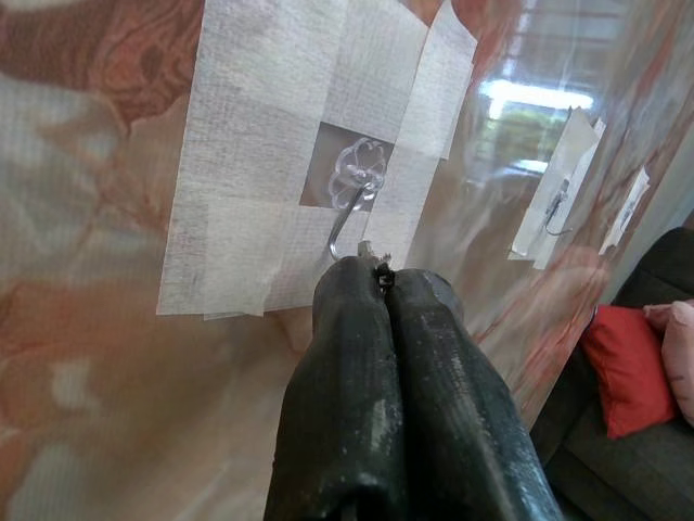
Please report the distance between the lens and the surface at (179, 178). ~3.4 inches
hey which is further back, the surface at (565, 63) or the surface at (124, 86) The surface at (565, 63)
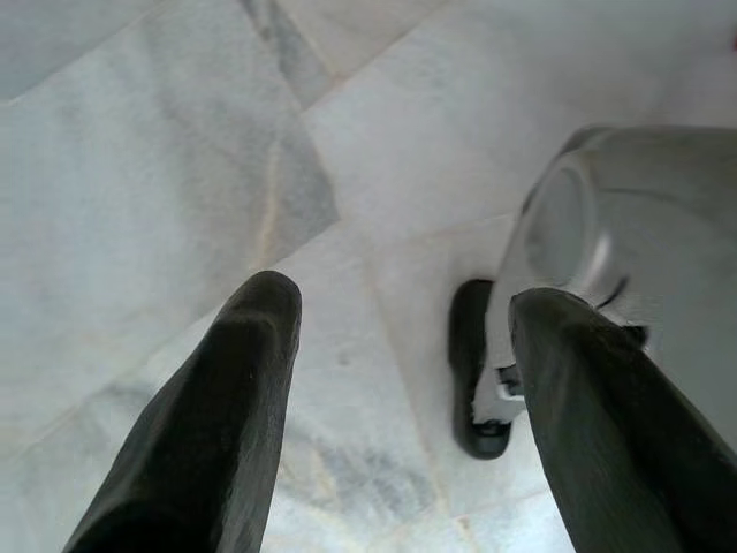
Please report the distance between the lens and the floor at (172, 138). ~21.6 inches
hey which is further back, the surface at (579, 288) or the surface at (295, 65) The surface at (295, 65)
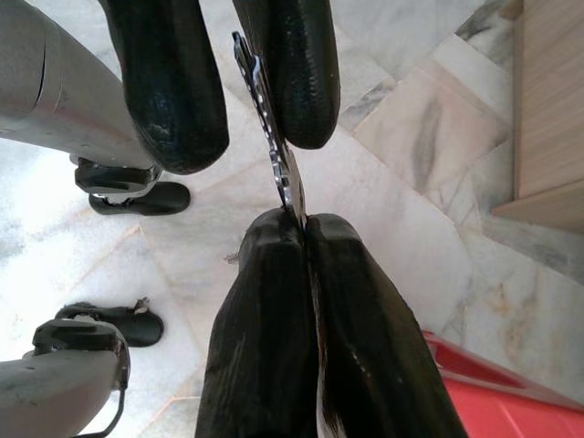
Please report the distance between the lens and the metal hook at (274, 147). ~3.2 inches
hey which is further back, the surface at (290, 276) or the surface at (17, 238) The surface at (17, 238)
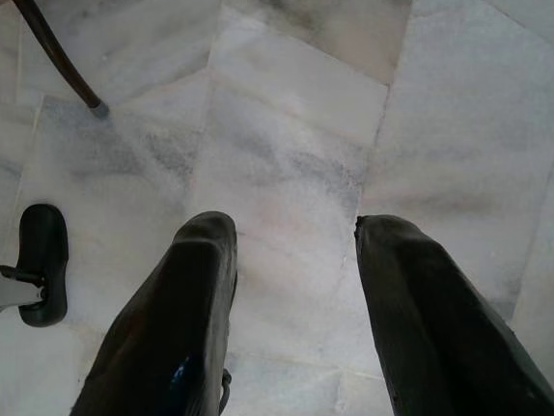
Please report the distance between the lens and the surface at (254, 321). ~25.6 inches
